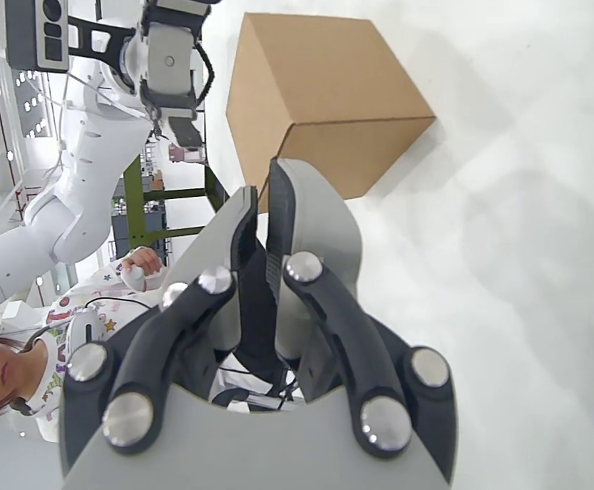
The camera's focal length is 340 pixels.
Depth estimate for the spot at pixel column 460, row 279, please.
About 178 mm
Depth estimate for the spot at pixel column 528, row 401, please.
About 159 mm
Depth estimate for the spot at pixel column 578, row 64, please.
About 105 mm
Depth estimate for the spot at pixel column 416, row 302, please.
About 214 mm
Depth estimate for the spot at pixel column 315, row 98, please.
About 147 mm
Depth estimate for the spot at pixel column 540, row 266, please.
About 138 mm
